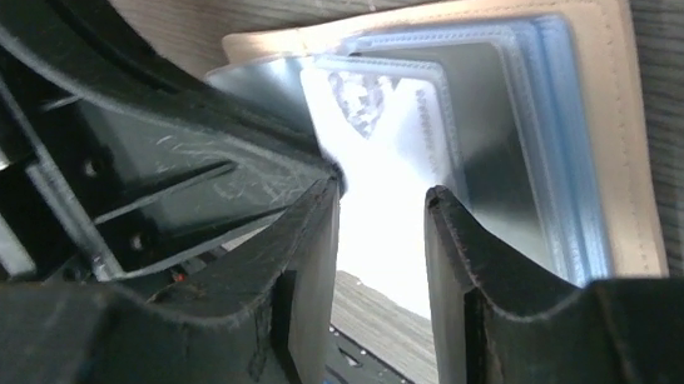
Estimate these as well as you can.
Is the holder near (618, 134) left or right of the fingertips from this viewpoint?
right
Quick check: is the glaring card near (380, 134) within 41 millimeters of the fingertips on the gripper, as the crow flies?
yes
